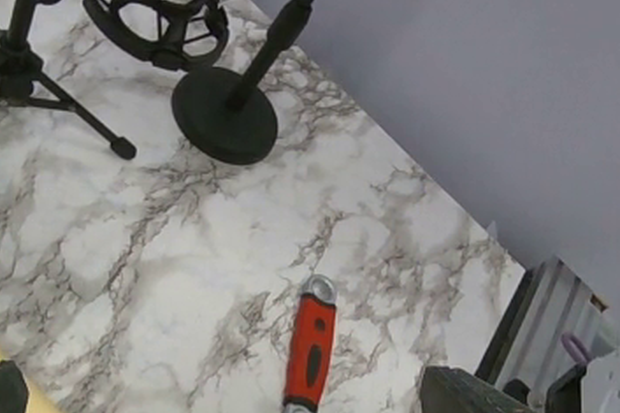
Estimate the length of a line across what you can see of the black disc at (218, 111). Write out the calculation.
Physical size ≈ 10.7 cm
Edges: (179, 82), (269, 149)
Size in the image = √((269 − 179)² + (149 − 82)²) = 112 px
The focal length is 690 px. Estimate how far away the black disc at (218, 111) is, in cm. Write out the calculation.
Distance from the camera = focal length × physical size ÷ size in the image = 690 × 10.7 ÷ 112 = 65.9 cm
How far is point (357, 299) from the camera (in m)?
0.655
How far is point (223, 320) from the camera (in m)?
0.572
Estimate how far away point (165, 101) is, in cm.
65.3
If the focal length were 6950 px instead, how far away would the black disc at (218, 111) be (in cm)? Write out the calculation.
Distance from the camera = focal length × physical size ÷ size in the image = 6950 × 10.7 ÷ 112 = 664.0 cm
